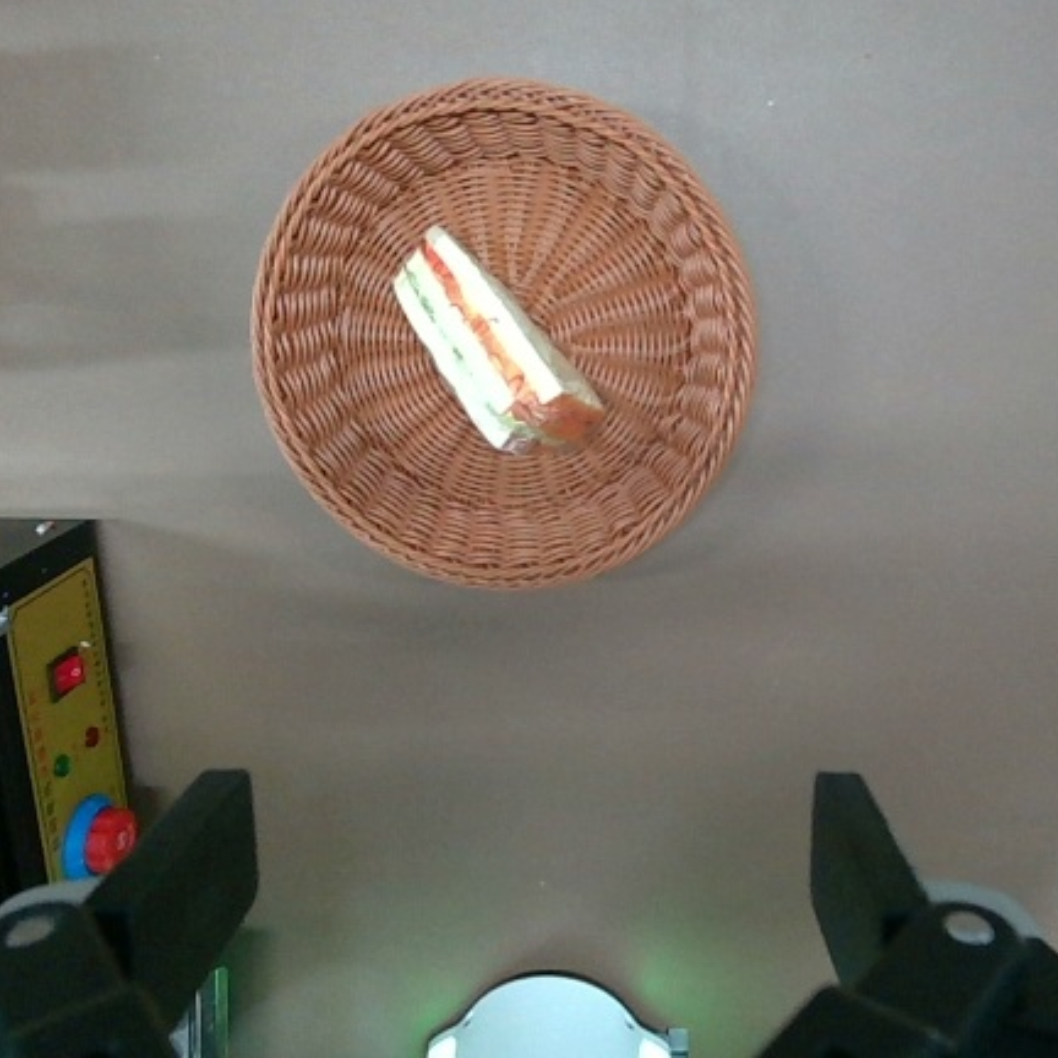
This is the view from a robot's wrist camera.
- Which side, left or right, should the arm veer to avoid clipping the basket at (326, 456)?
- Right.
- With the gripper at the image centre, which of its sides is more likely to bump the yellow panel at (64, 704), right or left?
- Left.
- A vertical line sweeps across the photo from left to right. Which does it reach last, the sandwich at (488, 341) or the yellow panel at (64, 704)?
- The sandwich.
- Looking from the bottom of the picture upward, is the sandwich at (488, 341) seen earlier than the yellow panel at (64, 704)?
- No.
